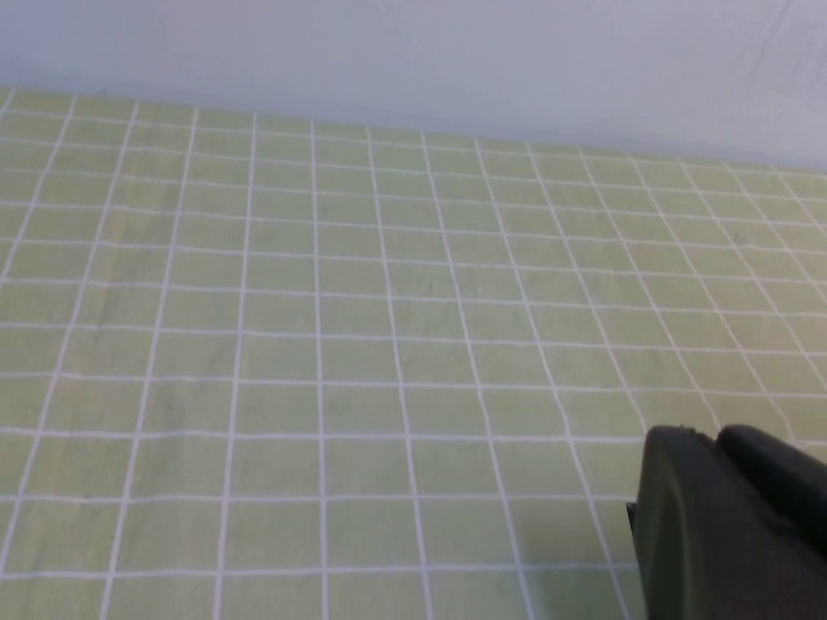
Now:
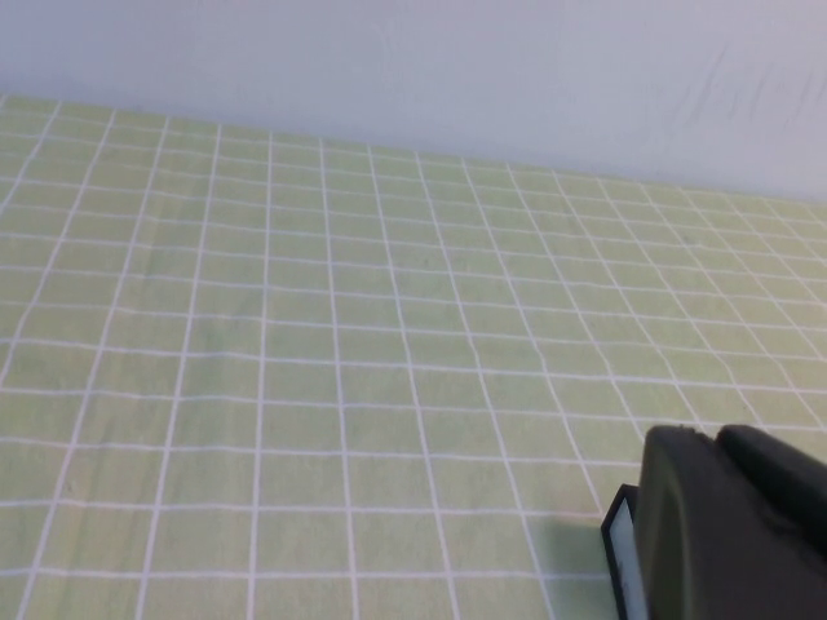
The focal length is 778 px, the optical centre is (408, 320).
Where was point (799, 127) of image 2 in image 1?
out of view
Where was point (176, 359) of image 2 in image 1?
[127, 443]
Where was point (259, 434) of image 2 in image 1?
[222, 548]
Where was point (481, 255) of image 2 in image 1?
[495, 272]
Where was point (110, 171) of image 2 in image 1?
[65, 180]
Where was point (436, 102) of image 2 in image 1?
[444, 77]
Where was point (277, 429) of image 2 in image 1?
[244, 539]
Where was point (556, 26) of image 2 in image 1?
out of view
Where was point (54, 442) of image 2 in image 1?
out of view
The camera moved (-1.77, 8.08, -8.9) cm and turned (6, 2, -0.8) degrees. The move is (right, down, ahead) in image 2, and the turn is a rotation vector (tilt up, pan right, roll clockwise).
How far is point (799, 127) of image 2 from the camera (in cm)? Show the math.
Same point in image 1: out of view, so can't triangulate
Depth by eye ≈ 83.4 cm
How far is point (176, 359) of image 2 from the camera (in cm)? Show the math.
Same point in image 1: (127, 443)
Lens distortion: small
Corrected for the turn = (127, 443) rotated by (-6, -2, 0.8) degrees = (87, 526)
Shift in y = 526 - 359 = 167 px
Pixels from centre = 526 - 320 = 206 px
Depth = (focal length × move down - pixels from centre × move ahead) / shift = (778 × 8.08 - 206 × (-8.9)) / 167 = (6286.24 - (-1833.4)) / 167 = 8119.64 / 167 = 48.6 cm
